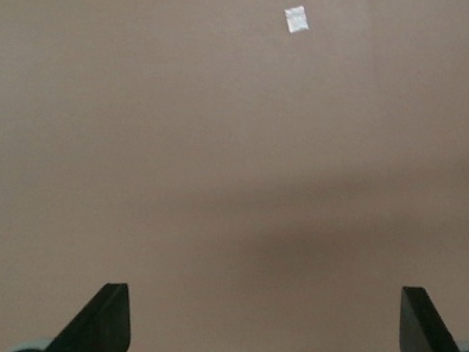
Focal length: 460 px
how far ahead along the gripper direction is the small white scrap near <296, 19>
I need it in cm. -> Approximately 39.7 cm.
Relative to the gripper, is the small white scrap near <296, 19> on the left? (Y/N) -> N
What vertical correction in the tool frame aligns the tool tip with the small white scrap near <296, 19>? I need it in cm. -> 15.0 cm up.
